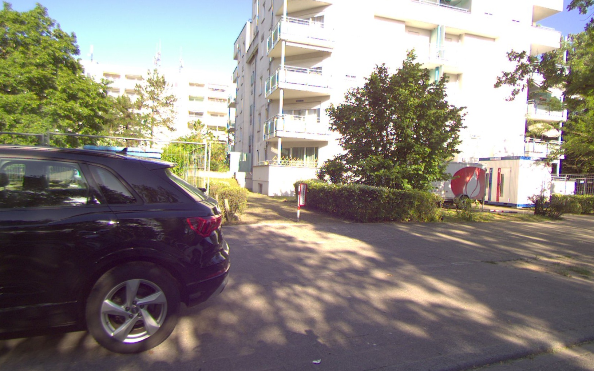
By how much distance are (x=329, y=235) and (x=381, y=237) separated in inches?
45.5

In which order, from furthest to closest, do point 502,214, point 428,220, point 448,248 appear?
point 502,214 > point 428,220 > point 448,248

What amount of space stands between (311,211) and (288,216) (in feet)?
6.30

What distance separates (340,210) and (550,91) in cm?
680

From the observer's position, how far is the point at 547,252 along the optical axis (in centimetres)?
764

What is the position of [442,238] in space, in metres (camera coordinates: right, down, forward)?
(3.39, 1.18, 8.51)

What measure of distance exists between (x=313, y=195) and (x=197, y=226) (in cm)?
999

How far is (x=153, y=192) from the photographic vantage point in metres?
2.94

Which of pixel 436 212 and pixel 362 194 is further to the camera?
pixel 436 212

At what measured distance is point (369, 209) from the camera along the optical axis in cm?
1072

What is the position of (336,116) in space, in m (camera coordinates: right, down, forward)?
(1.42, -2.39, 12.99)

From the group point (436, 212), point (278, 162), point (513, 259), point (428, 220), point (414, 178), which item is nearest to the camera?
point (513, 259)

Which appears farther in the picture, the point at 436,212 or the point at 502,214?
the point at 502,214

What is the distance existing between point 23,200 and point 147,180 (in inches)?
51.5

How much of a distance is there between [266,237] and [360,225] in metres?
3.06

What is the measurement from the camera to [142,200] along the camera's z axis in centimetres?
293

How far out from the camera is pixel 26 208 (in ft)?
8.31

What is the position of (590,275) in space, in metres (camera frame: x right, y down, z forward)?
(4.80, 1.42, 6.06)

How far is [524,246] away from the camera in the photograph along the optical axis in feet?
26.7

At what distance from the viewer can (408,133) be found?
11.9 meters

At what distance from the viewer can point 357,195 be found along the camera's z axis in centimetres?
1051

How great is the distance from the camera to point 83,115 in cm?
2111

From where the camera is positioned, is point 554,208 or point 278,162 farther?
point 278,162
